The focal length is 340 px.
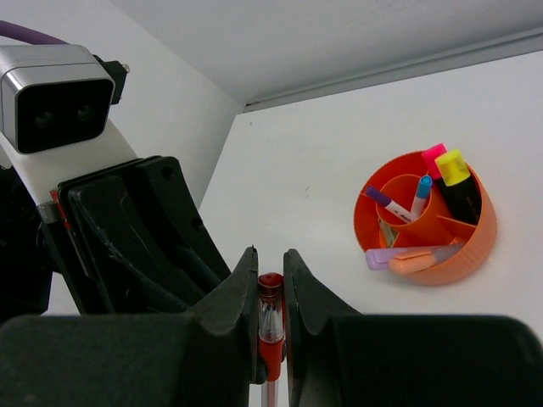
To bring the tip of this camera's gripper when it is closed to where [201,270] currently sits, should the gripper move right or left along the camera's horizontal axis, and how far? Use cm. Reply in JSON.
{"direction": "left", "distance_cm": 3.6}

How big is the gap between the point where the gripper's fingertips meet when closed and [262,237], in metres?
0.52

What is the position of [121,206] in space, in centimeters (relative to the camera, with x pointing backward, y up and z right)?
(-15.8, 0.1, -7.4)

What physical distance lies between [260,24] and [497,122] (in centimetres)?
48.5

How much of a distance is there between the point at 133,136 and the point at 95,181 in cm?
76.0

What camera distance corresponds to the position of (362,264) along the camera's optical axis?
50.0 centimetres

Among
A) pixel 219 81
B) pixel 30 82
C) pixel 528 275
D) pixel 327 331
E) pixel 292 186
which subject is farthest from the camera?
pixel 219 81

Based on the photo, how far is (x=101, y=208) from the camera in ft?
0.49

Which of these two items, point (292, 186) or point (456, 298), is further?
point (292, 186)

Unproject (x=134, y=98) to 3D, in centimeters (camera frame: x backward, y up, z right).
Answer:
(-83.4, 27.4, -36.0)

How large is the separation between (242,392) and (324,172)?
0.57 metres

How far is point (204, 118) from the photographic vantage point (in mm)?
972

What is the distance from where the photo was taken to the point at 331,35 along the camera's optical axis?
2.114 ft

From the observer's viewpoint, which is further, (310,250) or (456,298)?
(310,250)

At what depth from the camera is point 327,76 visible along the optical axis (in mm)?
763

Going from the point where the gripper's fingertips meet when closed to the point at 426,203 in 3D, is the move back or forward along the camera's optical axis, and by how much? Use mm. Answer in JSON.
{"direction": "forward", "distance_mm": 220}

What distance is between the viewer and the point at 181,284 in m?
0.16

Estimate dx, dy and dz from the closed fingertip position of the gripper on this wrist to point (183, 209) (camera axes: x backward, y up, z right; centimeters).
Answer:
(-3.2, 2.0, -4.8)

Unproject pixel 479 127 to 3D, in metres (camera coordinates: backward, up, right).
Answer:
(-0.458, 0.111, 0.280)

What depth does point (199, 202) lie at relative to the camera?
0.98m

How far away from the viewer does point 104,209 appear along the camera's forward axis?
15.2 cm

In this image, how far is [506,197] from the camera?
0.40 metres

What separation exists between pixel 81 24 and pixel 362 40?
0.62 meters

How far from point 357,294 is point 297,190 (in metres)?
0.25

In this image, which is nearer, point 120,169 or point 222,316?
point 222,316

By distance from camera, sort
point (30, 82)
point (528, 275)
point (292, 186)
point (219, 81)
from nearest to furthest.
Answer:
point (30, 82), point (528, 275), point (292, 186), point (219, 81)

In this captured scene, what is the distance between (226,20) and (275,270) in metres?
0.53
